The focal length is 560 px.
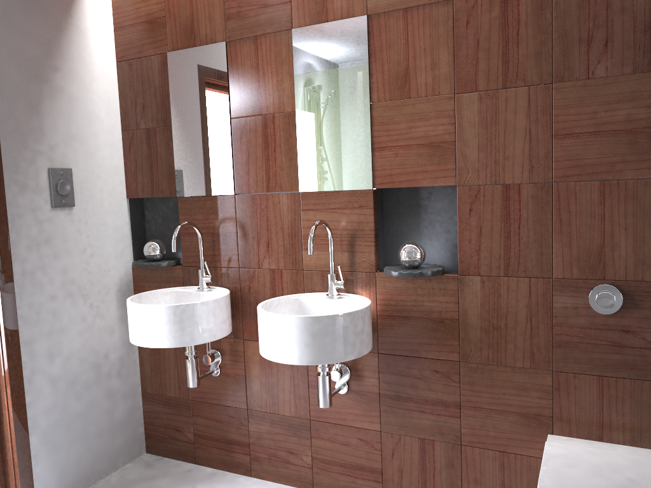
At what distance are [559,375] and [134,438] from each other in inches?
78.0

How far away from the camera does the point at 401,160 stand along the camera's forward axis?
2.07 metres

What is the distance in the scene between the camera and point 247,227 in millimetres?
2400

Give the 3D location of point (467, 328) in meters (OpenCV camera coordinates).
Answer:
(0.51, 0.30, 2.03)

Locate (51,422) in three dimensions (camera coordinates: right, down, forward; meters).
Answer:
(-1.14, 0.74, 2.33)

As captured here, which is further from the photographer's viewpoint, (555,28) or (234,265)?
(234,265)

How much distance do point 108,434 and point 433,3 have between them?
7.53 ft

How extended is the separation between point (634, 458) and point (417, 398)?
2.41 ft

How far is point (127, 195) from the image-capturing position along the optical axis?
2.69 meters

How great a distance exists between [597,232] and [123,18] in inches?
86.5

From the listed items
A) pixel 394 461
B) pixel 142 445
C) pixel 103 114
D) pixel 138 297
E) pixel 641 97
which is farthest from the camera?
pixel 142 445

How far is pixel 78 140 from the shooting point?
96.3 inches

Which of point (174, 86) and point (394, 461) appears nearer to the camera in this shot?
point (394, 461)

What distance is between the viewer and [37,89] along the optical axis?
2268 millimetres

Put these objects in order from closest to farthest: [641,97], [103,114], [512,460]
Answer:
1. [641,97]
2. [512,460]
3. [103,114]

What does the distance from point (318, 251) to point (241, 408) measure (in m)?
0.83

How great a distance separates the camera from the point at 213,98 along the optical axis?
240cm

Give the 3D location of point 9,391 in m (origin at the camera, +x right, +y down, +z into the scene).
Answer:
(-1.22, 0.57, 2.18)

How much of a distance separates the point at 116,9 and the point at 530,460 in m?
2.57

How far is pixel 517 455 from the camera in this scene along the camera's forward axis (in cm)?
199

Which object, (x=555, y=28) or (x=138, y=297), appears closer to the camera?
(x=555, y=28)

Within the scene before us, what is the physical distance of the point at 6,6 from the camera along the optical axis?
2145mm

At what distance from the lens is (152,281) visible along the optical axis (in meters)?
2.68
